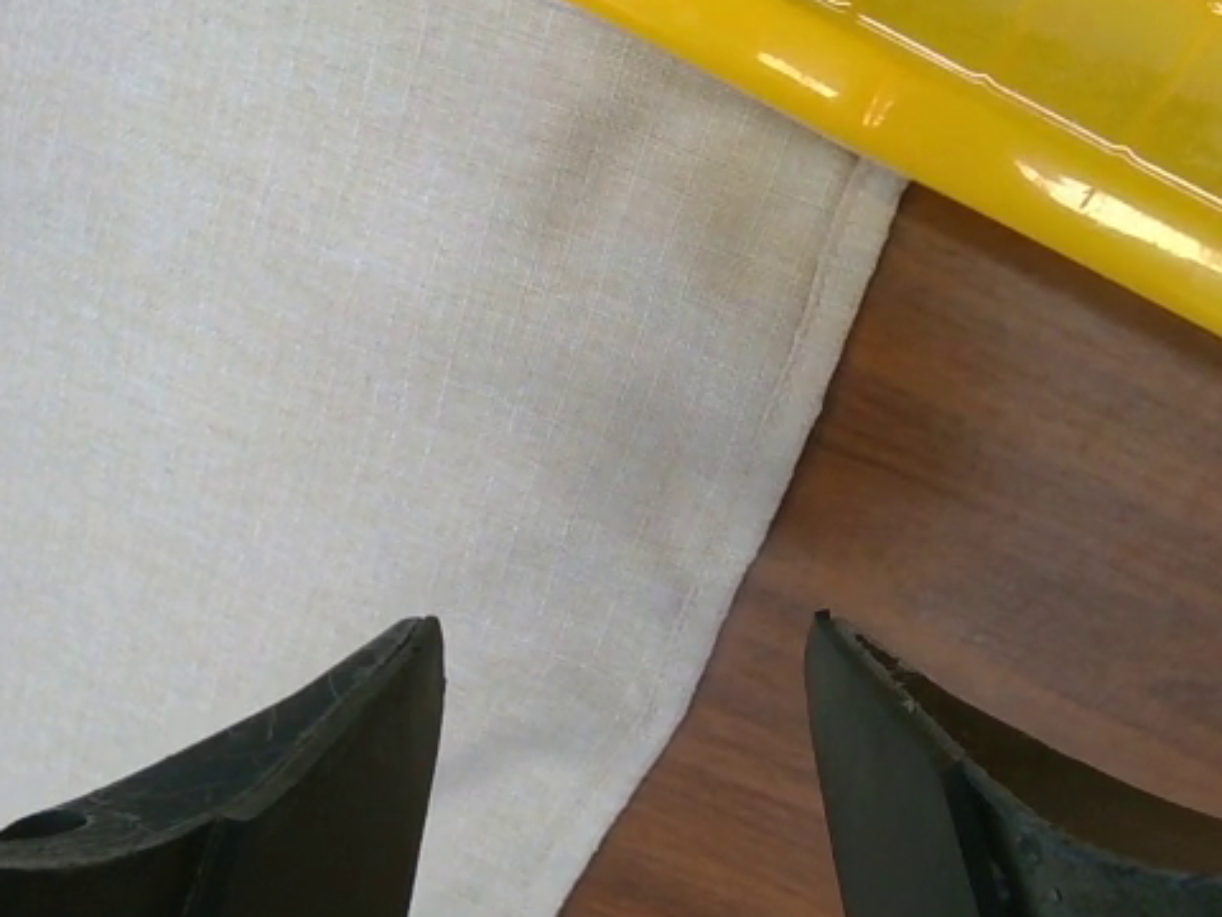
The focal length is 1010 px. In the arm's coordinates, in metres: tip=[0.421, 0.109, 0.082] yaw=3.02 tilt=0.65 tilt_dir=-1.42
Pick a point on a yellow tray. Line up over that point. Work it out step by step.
Yellow tray: at (943, 44)
Spot straight below the gripper: (690, 522)
Gap right in the picture ≈ 0.044 m
Gap up in the picture ≈ 0.092 m
Picture right, in the arm's axes = (cos(yaw), sin(yaw)) = (cos(3.02), sin(3.02)) = (-0.993, 0.121)
Picture up, in the arm's axes = (-sin(yaw), cos(yaw)) = (-0.121, -0.993)
Move = gap right * picture right + gap up * picture up = 0.044 * (-0.993, 0.121) + 0.092 * (-0.121, -0.993) = (-0.055, -0.086) m
Target = tip + move = (0.421, 0.109) + (-0.055, -0.086) = (0.366, 0.023) m
Length of the move = sqrt((-0.055)^2 + (-0.086)^2) = 0.102 m
Lined up already (within 0.02 m)? 0.102 >= 0.02, so no
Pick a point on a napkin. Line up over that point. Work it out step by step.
Napkin: at (255, 273)
Spot straight below the gripper: (690, 522)
Gap right in the picture ≈ -0.097 m
Gap up in the picture ≈ 0.053 m
Picture right, in the arm's axes = (cos(yaw), sin(yaw)) = (cos(3.02), sin(3.02)) = (-0.993, 0.121)
Picture up, in the arm's axes = (-sin(yaw), cos(yaw)) = (-0.121, -0.993)
Move = gap right * picture right + gap up * picture up = -0.097 * (-0.993, 0.121) + 0.053 * (-0.121, -0.993) = (0.090, -0.064) m
Target = tip + move = (0.421, 0.109) + (0.090, -0.064) = (0.511, 0.045) m
Length of the move = sqrt(0.090^2 + (-0.064)^2) = 0.110 m
Lined up already (within 0.02 m)? 0.110 >= 0.02, so no
